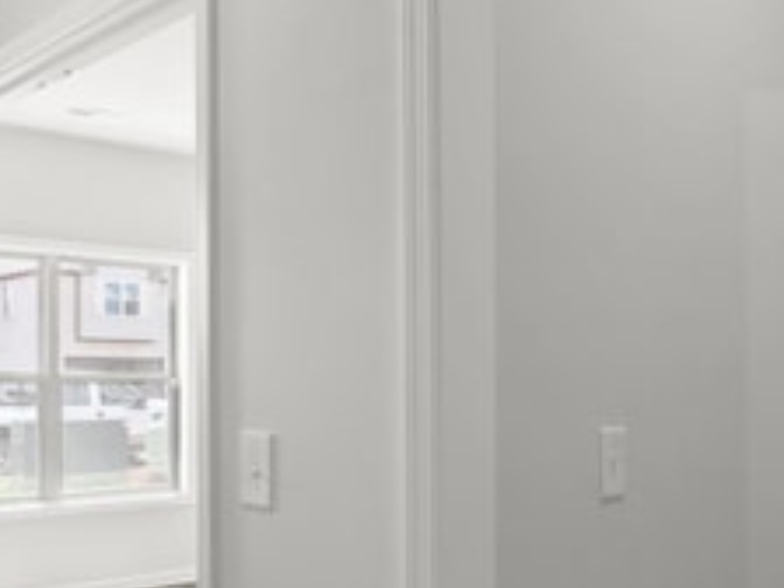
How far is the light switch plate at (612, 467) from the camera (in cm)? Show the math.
Edge pixels: (613, 424), (612, 502)
Actual size: about 14.4 cm
Apparent size = sqrt((613 - 612)^2 + (502 - 424)^2) = 78 px
Focal length: about 1080 px
Distance = focal length * actual size / apparent size = 1080 * 14.4 / 78 = 199.4 cm
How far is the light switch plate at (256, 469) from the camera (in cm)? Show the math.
Edge pixels: (257, 429), (256, 510)
Actual size: about 13.9 cm
Apparent size = sqrt((257 - 256)^2 + (510 - 429)^2) = 81 px
Distance = focal length * actual size / apparent size = 1080 * 13.9 / 81 = 185.3 cm
